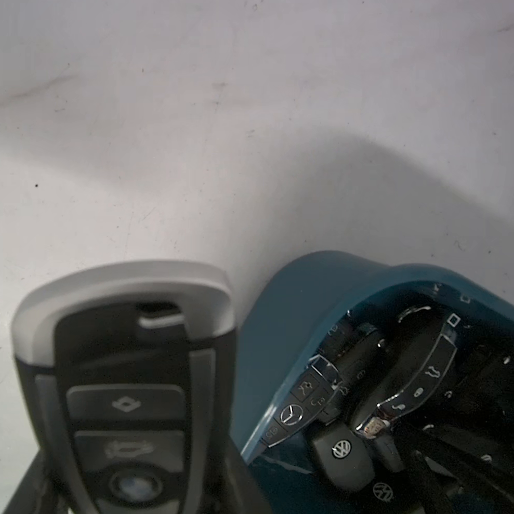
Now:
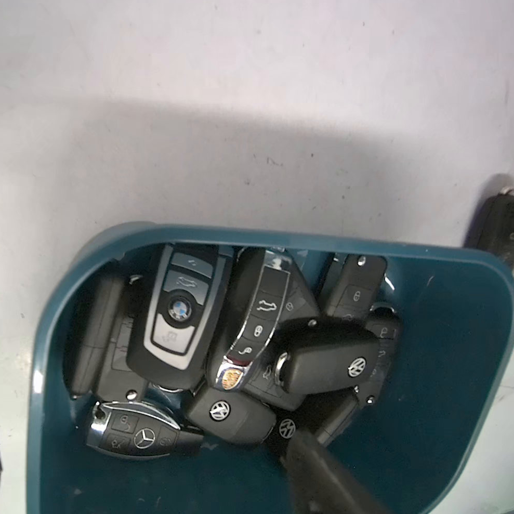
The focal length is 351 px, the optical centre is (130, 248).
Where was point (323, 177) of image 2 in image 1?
[490, 274]
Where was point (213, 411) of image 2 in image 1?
[336, 447]
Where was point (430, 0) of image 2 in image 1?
out of view
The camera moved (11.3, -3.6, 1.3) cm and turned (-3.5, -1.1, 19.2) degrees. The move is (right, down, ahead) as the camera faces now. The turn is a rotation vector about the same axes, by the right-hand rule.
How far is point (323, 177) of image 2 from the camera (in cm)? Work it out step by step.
Match in image 1: (490, 274)
Lens distortion: small
Corrected for the turn = (490, 274) rotated by (3.5, 1.1, -19.2) degrees = (491, 129)
Parallax in x = 491 - 323 = 168 px
Pixels from centre = 491 - 130 = 361 px
Depth = (focal length * move right - pixels from centre * move ahead) / parallax = (351 * 11.3 - 361 * 1.3) / 168 = (3966.3 - 469.3) / 168 = 3497 / 168 = 20.8 cm
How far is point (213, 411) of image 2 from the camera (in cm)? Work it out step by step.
Match in image 1: (336, 447)
Lens distortion: small, but non-square pixels can throw off triangulation
Estimated depth: about 20.8 cm
